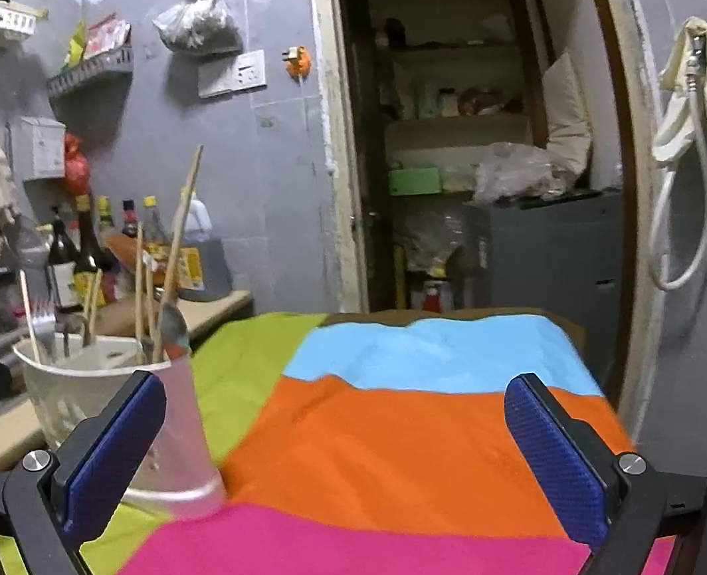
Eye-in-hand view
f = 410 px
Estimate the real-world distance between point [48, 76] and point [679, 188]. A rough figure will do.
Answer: approx. 160 cm
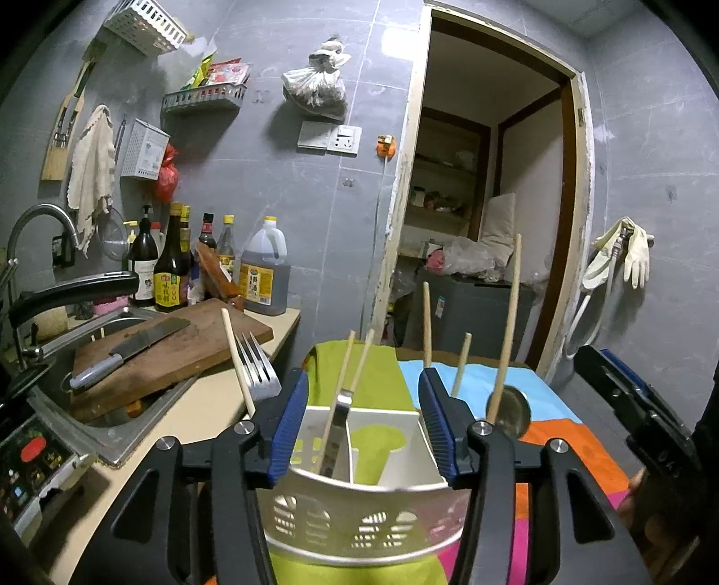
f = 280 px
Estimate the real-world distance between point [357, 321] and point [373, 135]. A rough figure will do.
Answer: approx. 54 cm
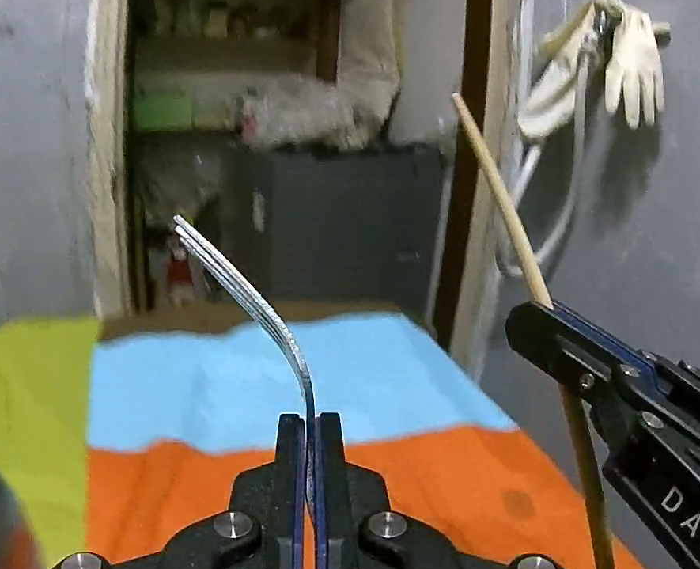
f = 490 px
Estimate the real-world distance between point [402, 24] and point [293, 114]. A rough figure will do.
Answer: approx. 57 cm
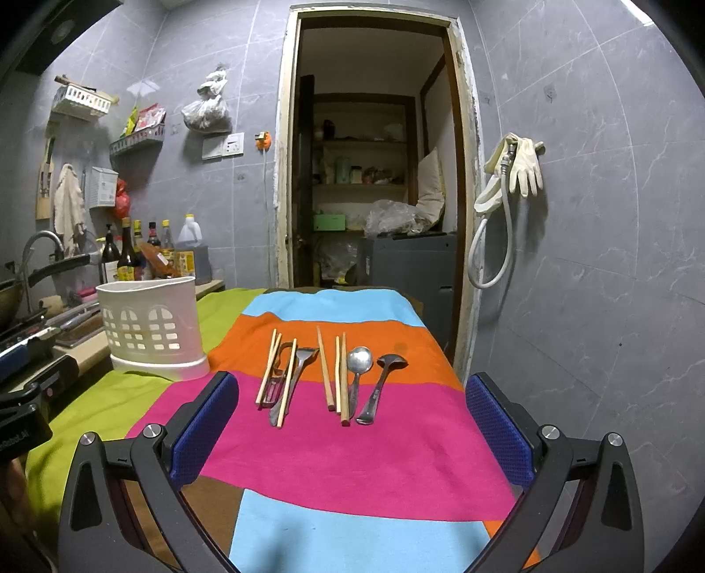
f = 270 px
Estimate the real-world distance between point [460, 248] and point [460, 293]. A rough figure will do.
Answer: approx. 18 cm
